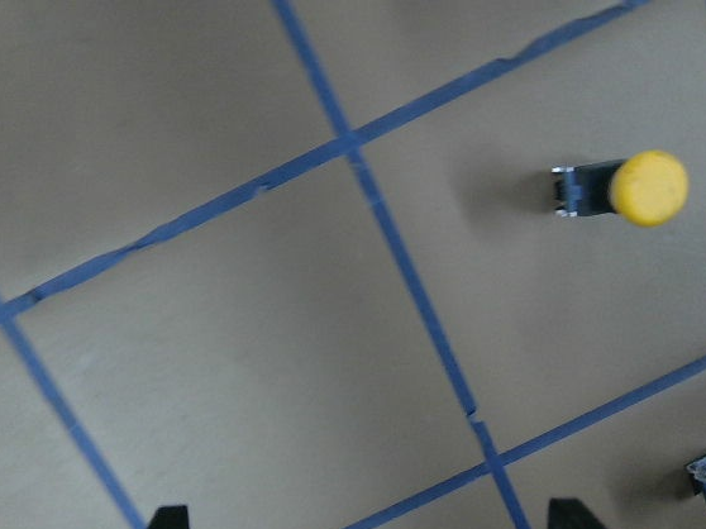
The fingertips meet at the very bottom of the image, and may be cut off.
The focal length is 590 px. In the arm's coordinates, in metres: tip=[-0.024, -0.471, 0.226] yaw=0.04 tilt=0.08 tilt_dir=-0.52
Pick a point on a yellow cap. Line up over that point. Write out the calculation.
Yellow cap: pixel (649, 189)
Going straight down, the gripper lands at: (316, 338)
Error right in the image ≈ 0.190 m
Error up in the image ≈ 0.091 m
Image right, in the arm's axes = (cos(yaw), sin(yaw)) = (cos(0.04), sin(0.04)) = (0.999, 0.040)
Image up, in the arm's axes = (-sin(yaw), cos(yaw)) = (-0.040, 0.999)
Move = error right * image right + error up * image up = 0.190 * (0.999, 0.040) + 0.091 * (-0.040, 0.999) = (0.186, 0.099) m
Target = tip + move = (-0.024, -0.471) + (0.186, 0.099) = (0.162, -0.372) m
Distance to move = sqrt(0.186^2 + 0.099^2) = 0.211 m
Lined up before the move (within 0.02 m)? 0.211 >= 0.02, so no
